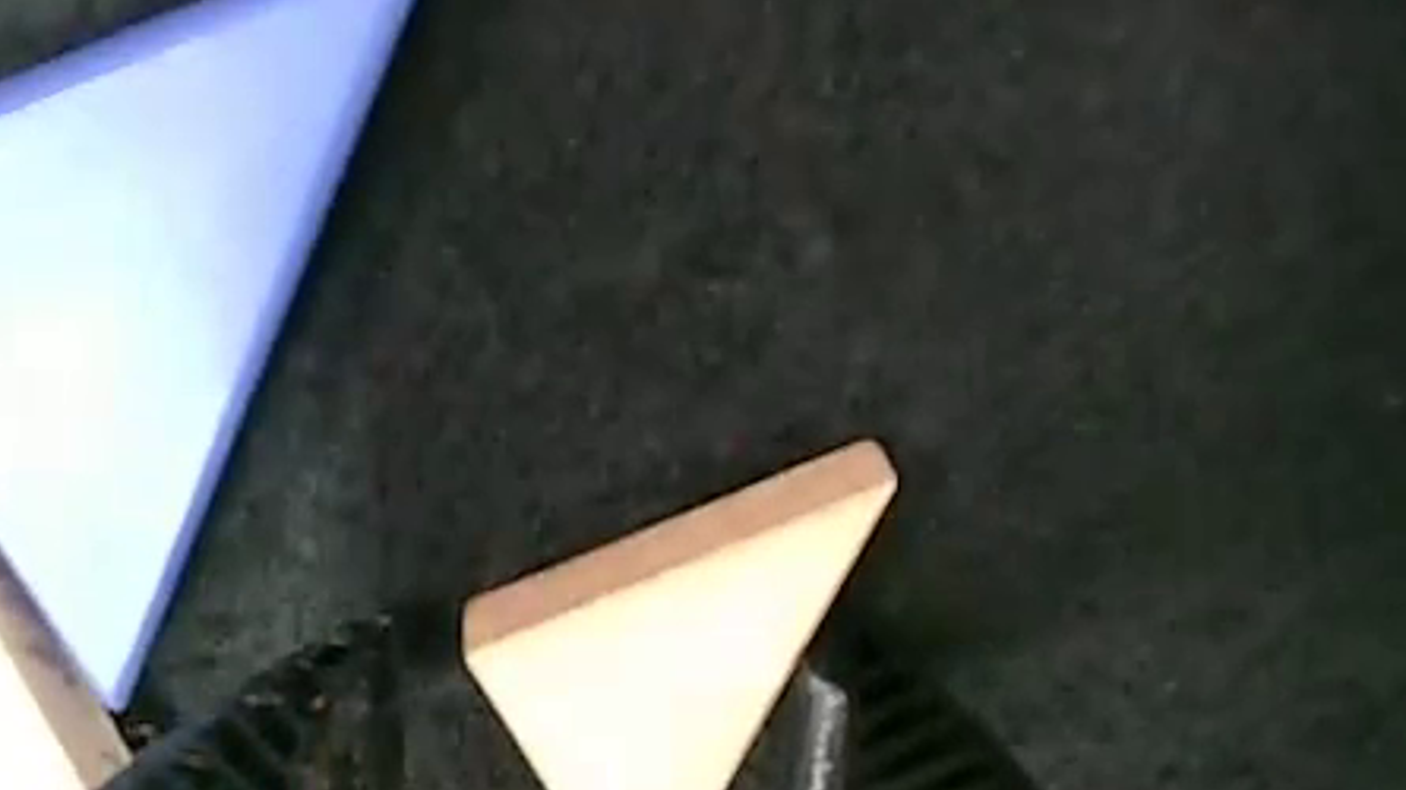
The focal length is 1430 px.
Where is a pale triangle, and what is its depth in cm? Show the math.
Pixel: (661, 665)
Endpoints: (547, 571), (776, 700)
Apparent size = sqrt((776 - 547)**2 + (700 - 571)**2) = 263 px
Real size ~ 2.2 cm
Depth = focal length * real size / apparent size = 1430 * 2.2 / 263 = 12.0 cm
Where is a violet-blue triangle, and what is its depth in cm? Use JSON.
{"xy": [112, 257], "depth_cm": 9.8}
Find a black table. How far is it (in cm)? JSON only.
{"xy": [1148, 115], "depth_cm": 9.9}
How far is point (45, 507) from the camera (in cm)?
10.9
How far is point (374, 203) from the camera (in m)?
0.104
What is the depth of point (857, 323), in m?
0.107
